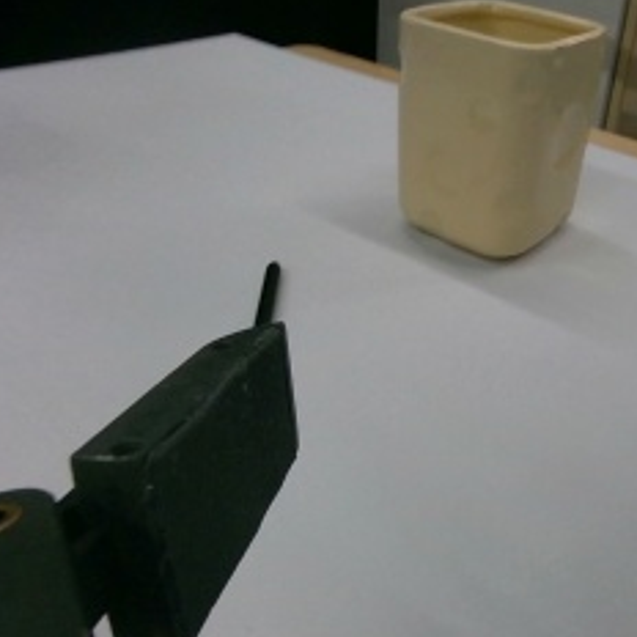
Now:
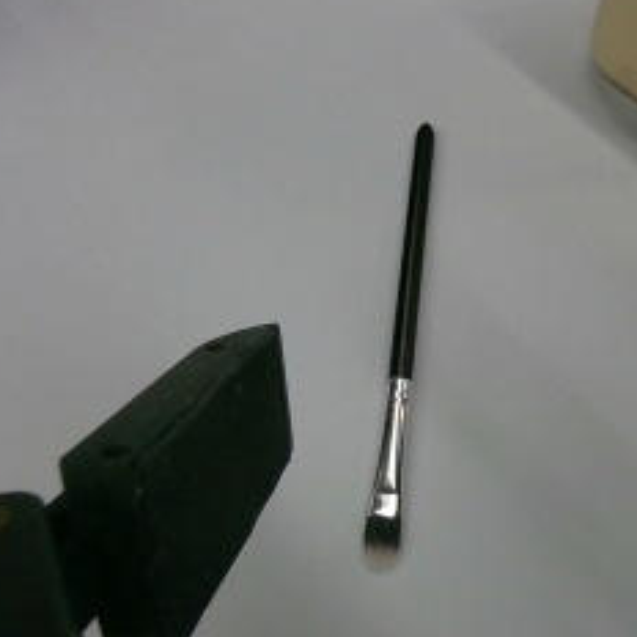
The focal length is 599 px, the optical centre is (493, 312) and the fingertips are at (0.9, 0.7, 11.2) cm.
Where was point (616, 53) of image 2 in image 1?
[415, 205]
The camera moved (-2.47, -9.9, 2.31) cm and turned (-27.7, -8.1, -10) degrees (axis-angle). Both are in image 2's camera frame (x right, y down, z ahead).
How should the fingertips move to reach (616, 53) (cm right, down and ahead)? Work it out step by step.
In image 1: (415, 205)
Lens distortion: small
Without the rotation = (415, 205) rotated by (27.7, 8.1, 10) degrees = (547, -158)
Shift in y = -158 - 53 = -211 px
Pixels from centre = -158 - 312 = -470 px
Depth = (focal length · move down - pixels from centre · move ahead) / shift = (599 · (-9.9) - (-470) · 2.31) / (-211) = (-5930.1 - (-1085.7)) / (-211) = -4844.4 / (-211) = 23.0 cm
Right of the camera = (x - centre x) · depth / focal length = (616 - 493) · 23.0 / 599 = 4.7 cm
Down from the camera = (y - centre y) · depth / focal length = (53 - 312) · 23.0 / 599 = -9.9 cm
From the fingertips = (right, down, depth) - fingertips = (4.7, -9.9, 23.0) - (0.9, 0.7, 11.2) = (3.8, -10.6, 11.8) cm
Would closing now pinch that exact spot? no
